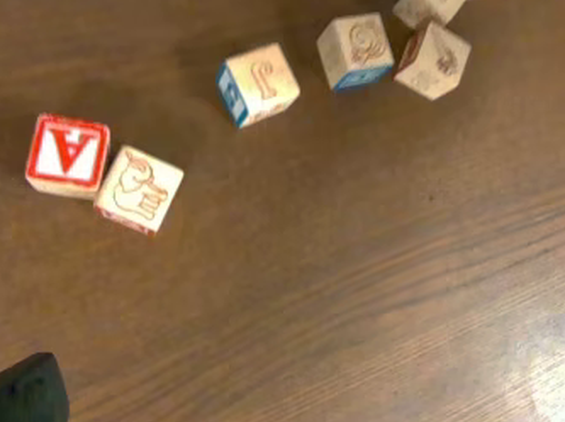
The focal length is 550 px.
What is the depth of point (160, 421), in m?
0.26
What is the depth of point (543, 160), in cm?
38.2
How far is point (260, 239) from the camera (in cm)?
29.9
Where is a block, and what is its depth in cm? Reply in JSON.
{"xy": [68, 153], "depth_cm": 24.4}
